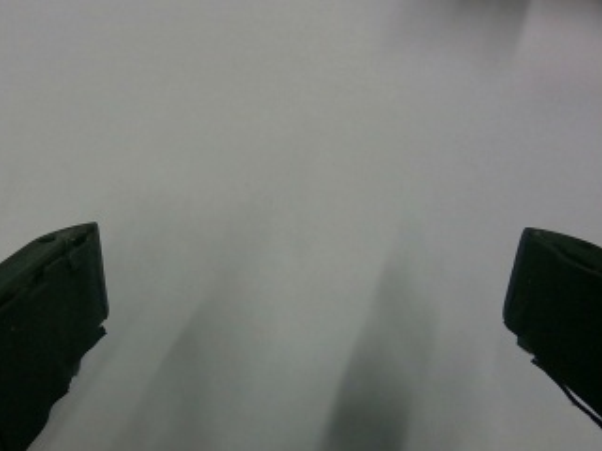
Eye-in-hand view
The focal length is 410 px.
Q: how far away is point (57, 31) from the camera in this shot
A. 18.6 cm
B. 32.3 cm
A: A. 18.6 cm
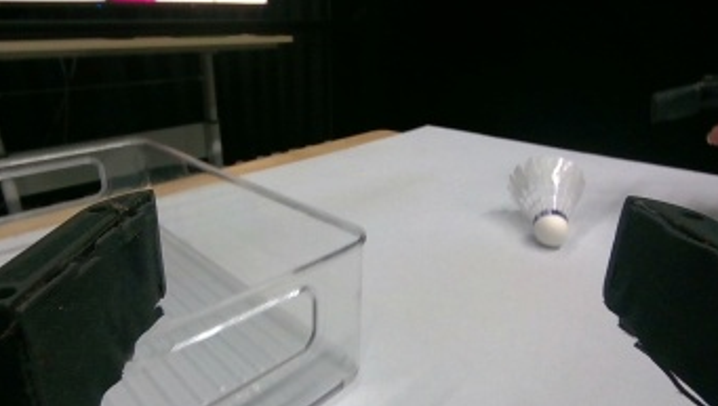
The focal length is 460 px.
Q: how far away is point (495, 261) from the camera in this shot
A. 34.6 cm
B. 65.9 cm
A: A. 34.6 cm
